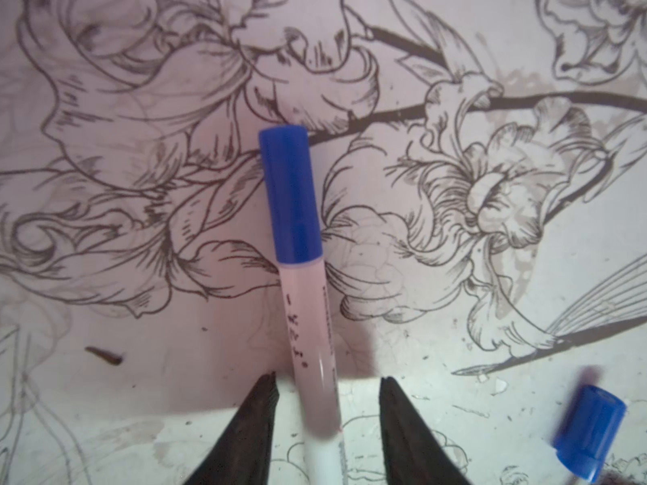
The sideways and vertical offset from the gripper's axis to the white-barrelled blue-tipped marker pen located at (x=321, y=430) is 0.1 cm to the left and 0.4 cm down.
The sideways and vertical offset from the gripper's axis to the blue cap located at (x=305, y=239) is 0.5 cm to the left and 5.3 cm up.
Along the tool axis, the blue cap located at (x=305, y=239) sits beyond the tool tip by 0.6 cm.
